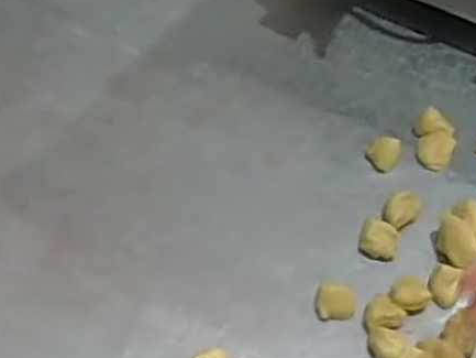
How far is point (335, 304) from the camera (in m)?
0.588
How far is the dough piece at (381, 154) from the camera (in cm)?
68.0
